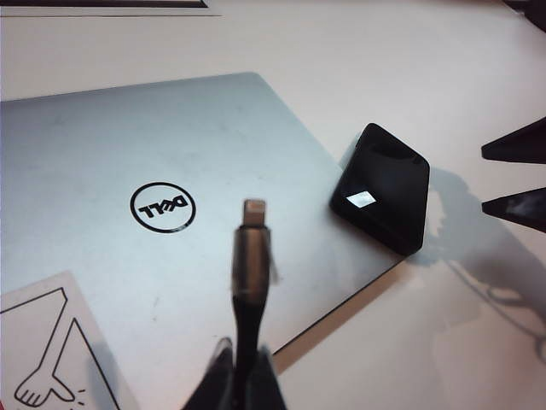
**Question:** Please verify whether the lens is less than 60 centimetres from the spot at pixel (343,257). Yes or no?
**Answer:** yes

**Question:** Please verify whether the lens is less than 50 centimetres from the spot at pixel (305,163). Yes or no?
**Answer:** yes

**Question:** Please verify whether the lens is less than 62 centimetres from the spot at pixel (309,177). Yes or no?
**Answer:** yes

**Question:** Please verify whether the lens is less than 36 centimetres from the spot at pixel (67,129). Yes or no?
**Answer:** yes

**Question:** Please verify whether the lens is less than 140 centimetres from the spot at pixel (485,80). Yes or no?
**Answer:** yes

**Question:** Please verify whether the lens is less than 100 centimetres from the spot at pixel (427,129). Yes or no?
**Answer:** yes

